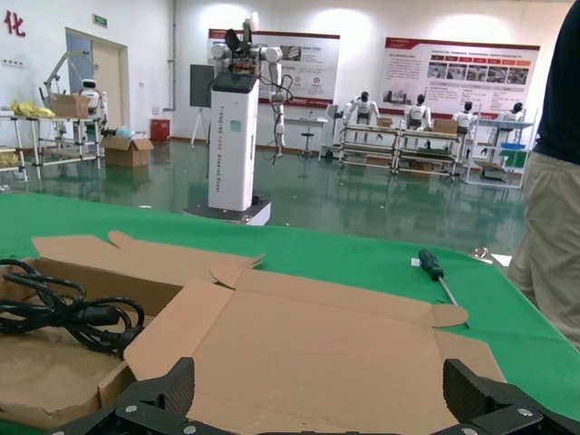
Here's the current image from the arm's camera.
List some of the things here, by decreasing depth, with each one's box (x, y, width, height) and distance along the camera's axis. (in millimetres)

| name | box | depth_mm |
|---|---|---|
| red box | [150, 120, 20, 21] | 7075 |
| metal rack cart | [341, 124, 59, 47] | 6258 |
| brown cardboard box | [377, 116, 16, 11] | 6106 |
| white humanoid robot | [343, 92, 36, 50] | 6092 |
| white humanoid robot | [401, 94, 31, 55] | 5967 |
| brown cardboard box | [433, 119, 26, 15] | 5873 |
| metal rack cart | [394, 130, 67, 49] | 5866 |
| metal rack cart | [462, 111, 75, 78] | 5831 |
| green exit sign | [92, 14, 16, 14] | 5776 |
| white humanoid robot | [453, 102, 25, 59] | 5719 |
| brown cardboard box | [102, 136, 52, 31] | 5285 |
| brown cardboard box | [52, 94, 38, 25] | 4613 |
| metal rack cart | [0, 117, 28, 64] | 4130 |
| white humanoid robot | [191, 14, 101, 211] | 2595 |
| green screwdriver | [419, 249, 51, 79] | 658 |
| black power cable | [0, 259, 145, 99] | 377 |
| open cardboard box | [0, 236, 253, 193] | 337 |
| open cardboard box | [34, 233, 469, 201] | 336 |

